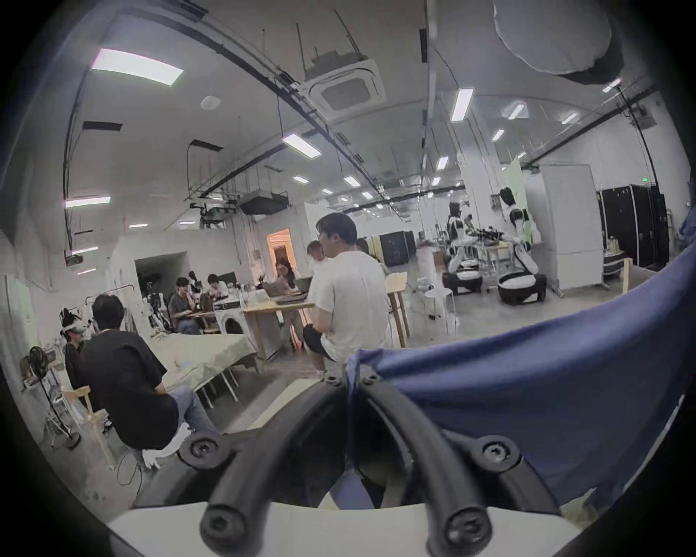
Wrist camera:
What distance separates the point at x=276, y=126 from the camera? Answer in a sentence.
Relative to the camera, the point at x=276, y=126 sits at a depth of 14.3 feet.
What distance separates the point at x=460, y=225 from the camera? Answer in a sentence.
Relative to the camera, the point at x=460, y=225 sits at a depth of 9.8 feet.
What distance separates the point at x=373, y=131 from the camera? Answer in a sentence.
Relative to the camera, the point at x=373, y=131 sits at a depth of 19.0 feet.
